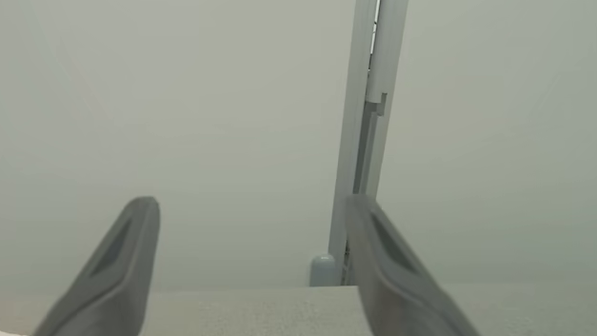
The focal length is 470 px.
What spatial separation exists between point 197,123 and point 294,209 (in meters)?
0.201

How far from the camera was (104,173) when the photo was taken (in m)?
0.651

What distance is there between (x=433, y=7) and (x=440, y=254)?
40.1 centimetres

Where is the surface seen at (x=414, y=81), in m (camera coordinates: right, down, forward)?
(0.170, -0.127, 0.710)

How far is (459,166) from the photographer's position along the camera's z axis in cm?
76.4

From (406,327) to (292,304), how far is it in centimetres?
34.5

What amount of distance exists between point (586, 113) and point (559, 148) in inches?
2.61

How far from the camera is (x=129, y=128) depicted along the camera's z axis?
0.639 metres

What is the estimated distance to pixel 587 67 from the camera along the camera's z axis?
0.745 m

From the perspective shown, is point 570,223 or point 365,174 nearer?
point 365,174

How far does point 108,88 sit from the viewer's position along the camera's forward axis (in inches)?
24.31

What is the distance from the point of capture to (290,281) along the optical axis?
2.527 feet

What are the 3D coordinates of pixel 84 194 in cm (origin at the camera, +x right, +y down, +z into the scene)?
(-31.0, 3.9, 65.5)

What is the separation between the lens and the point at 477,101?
73.5cm

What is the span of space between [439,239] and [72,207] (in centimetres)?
58.5

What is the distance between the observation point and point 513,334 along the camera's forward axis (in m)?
0.384

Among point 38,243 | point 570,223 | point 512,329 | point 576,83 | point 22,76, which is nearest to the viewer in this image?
point 512,329

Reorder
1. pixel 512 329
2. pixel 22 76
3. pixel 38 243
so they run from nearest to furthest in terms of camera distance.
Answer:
pixel 512 329, pixel 22 76, pixel 38 243

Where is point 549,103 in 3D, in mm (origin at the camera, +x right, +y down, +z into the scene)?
(387, -100, 754)

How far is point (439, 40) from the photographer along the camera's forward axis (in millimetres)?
696

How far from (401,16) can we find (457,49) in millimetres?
99
